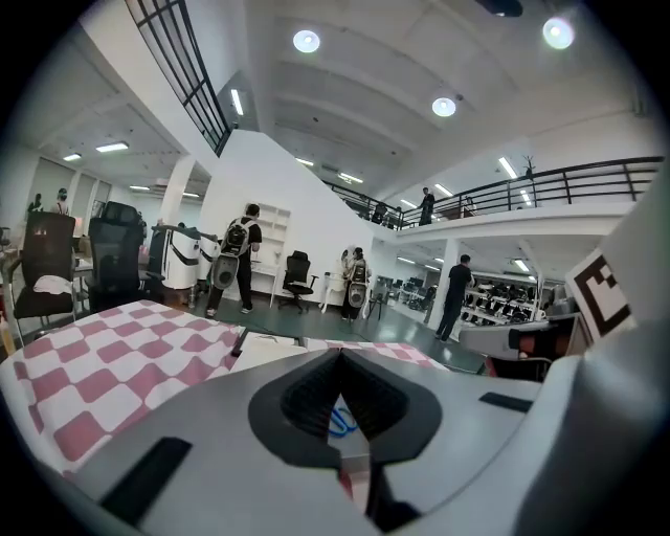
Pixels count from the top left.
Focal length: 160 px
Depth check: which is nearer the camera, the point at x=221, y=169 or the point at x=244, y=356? point at x=244, y=356
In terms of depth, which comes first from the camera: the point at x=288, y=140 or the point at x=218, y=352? point at x=218, y=352
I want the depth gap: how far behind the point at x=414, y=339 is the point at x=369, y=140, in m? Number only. 2.29
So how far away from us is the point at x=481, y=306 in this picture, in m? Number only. 2.88
